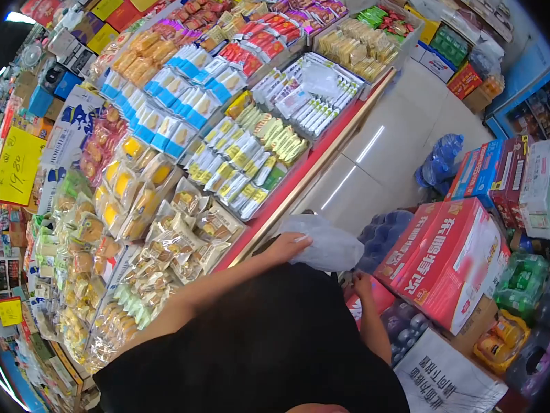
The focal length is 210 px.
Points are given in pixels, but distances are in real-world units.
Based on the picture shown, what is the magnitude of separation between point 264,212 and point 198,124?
346 millimetres

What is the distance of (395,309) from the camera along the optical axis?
2.107 feet

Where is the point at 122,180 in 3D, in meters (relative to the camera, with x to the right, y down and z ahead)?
(-0.442, -0.078, 0.495)

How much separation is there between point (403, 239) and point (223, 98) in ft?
2.797

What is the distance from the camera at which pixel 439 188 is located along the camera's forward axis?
124.2 cm

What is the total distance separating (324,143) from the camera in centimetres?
70.5

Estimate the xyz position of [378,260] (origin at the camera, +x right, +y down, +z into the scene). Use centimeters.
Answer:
(50.7, 25.9, 92.2)

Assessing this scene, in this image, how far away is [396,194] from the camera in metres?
1.370

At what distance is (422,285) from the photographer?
19.74 inches

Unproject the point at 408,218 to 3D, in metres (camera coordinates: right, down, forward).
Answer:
(0.632, 0.054, 0.855)

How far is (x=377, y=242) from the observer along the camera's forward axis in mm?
992

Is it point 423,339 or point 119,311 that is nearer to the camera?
point 423,339

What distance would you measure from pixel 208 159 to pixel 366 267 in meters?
0.842

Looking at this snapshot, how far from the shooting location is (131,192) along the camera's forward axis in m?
0.493

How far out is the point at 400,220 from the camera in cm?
91.5

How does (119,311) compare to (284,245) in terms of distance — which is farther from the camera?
(119,311)

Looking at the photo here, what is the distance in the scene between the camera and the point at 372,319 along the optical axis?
1.406 ft

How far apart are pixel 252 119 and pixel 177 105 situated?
0.226 meters

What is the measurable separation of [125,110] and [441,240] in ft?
3.597

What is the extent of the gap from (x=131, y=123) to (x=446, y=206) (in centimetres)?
110.5
